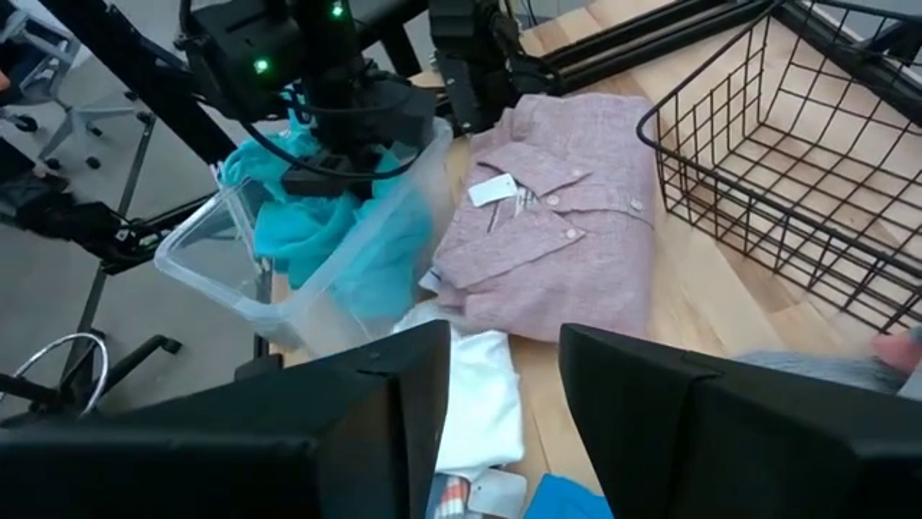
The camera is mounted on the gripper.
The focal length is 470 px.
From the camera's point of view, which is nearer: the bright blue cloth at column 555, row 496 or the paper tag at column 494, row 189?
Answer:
The bright blue cloth.
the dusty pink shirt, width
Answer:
7.8 in.
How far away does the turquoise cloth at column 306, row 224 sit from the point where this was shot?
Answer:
16.7 in.
